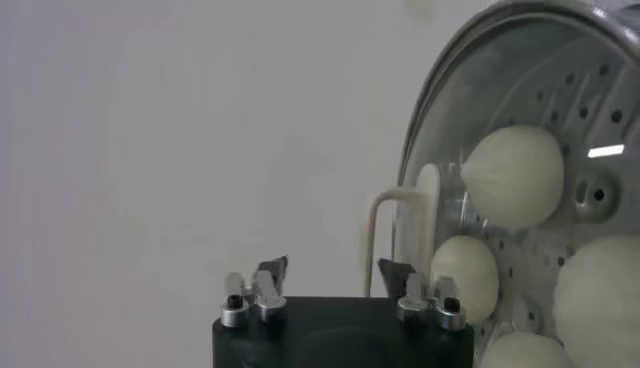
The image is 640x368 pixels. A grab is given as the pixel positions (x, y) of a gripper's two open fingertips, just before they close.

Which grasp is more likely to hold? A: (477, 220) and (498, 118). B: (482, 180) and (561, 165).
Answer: B

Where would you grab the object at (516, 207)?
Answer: [[503, 236], [513, 118]]

